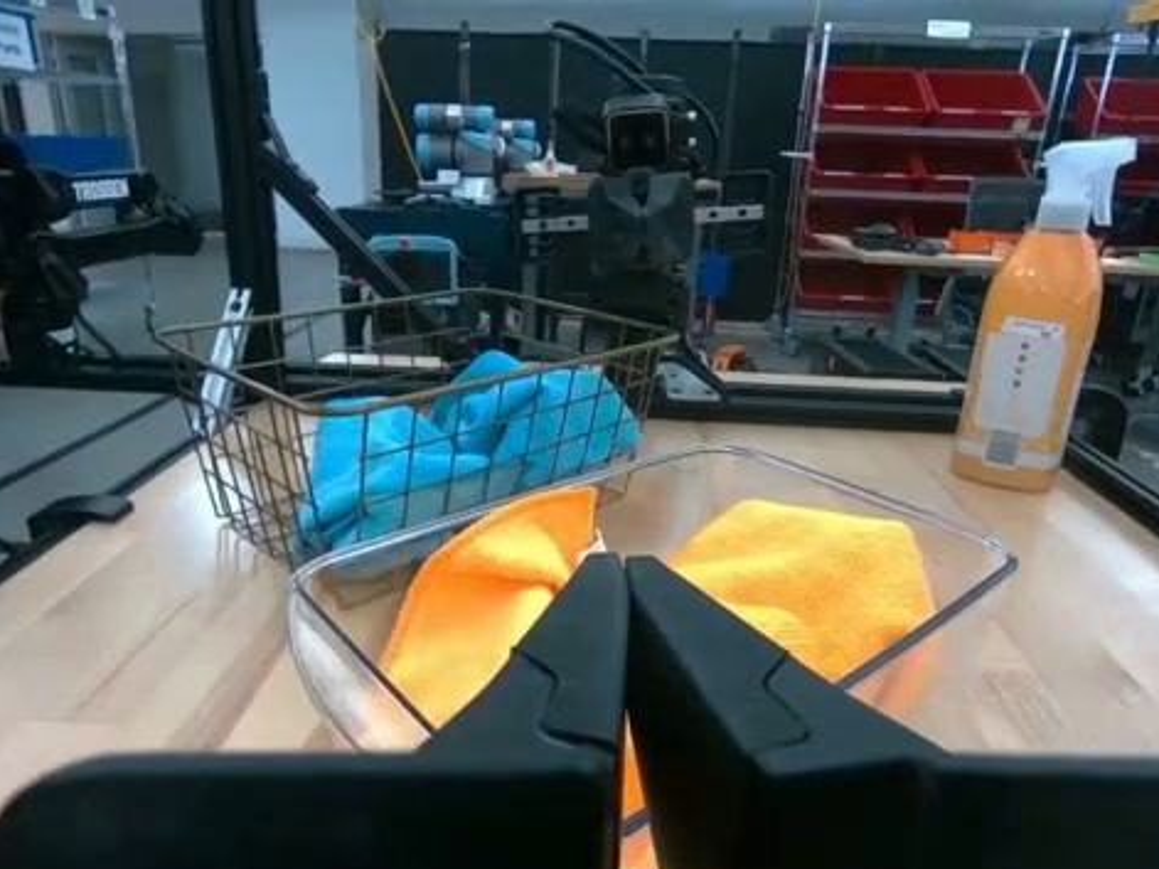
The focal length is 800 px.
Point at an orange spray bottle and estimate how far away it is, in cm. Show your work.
Pixel: (1044, 296)
Endpoints: (1003, 486), (1079, 142)
Apparent span = √((1079 - 1003)² + (486 - 142)²) = 352 px
Real span ≈ 24.8 cm
Depth = focal length × real span / apparent span = 800 × 24.8 / 352 = 56.4 cm
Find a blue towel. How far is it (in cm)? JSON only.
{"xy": [409, 466], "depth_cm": 45.4}
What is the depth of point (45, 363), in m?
0.797
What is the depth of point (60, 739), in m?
0.333
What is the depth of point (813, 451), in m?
0.680
